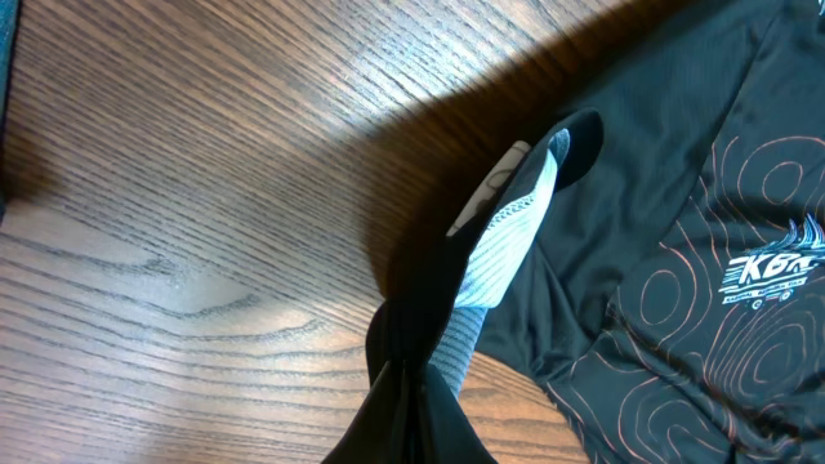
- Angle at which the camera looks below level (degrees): 64
